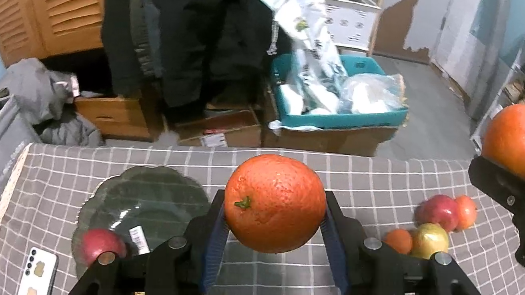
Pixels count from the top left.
Prompt: Suppose two grippers wait at opposite side edges of the image. Which one, right or left, has the shorter reach to the red apple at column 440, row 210?
(1) left
(2) right
Response: 2

Prompt: If a fog effect that thickens with distance were added to this image, which of the red apple or the round orange at column 273, row 198 would look more washed out?
(1) the round orange
(2) the red apple
Response: 2

Prompt: If this image were mirrored top-to-bottom, would the red apple then be to the right or left of the round orange at column 273, row 198?
(1) right
(2) left
Response: 1

Prompt: Considering only the red apple and the round orange at column 273, row 198, is the round orange at column 273, row 198 in the foreground or the background?
(1) the foreground
(2) the background
Response: 1

